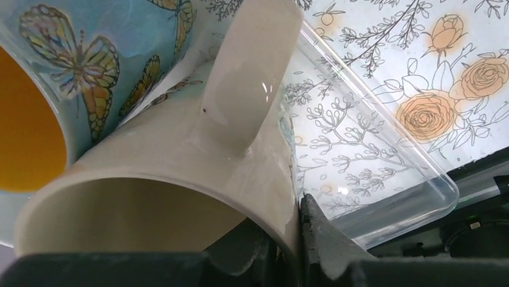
[request] Compute the lateral displacement of the thick handle at (259, 43) from the center of the fingertips. Answer in millimetres.
[reply] 7 mm to the left
[request] how far is the mug at (190, 171) off the gripper centerline, left or right? Answer in millimetres.
[reply] 26 mm to the left
[request] The mug at (190, 171) is how far from the camera? Answer in millimetres.
[reply] About 90 mm
